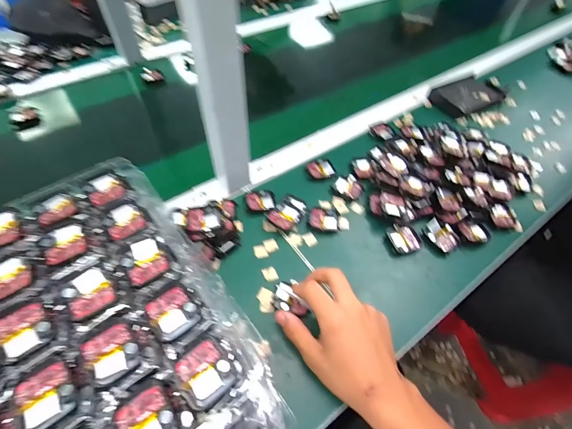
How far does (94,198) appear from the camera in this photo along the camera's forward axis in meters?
0.32

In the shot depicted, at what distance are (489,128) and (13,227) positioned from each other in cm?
74.6

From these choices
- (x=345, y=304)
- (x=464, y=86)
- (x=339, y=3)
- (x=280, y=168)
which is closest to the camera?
(x=345, y=304)

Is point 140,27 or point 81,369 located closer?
point 81,369

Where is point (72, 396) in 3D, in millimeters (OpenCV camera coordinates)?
(-150, 128, 213)

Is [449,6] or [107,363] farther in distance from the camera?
[449,6]

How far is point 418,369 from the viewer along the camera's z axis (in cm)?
101.8

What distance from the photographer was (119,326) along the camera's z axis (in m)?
0.24

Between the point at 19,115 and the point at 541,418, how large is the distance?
5.108 ft

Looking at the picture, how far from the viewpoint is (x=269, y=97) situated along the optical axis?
1.22m

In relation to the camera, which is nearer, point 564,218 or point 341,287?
point 341,287

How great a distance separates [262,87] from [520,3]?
1.46 metres

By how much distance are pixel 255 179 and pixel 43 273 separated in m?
0.29

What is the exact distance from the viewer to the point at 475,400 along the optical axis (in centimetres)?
96.9

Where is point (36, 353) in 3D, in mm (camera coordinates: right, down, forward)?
(-190, 106, 230)

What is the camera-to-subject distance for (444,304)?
0.38 meters

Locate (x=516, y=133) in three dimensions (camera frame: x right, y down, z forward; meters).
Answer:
(0.452, -0.159, 0.592)

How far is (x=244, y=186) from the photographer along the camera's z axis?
463mm

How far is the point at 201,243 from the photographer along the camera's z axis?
38.5 centimetres

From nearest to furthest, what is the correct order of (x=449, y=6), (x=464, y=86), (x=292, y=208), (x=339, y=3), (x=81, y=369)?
1. (x=81, y=369)
2. (x=292, y=208)
3. (x=464, y=86)
4. (x=339, y=3)
5. (x=449, y=6)

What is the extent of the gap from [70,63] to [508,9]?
203.8cm

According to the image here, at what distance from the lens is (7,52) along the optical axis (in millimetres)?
652

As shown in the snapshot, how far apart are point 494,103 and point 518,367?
3.262 feet
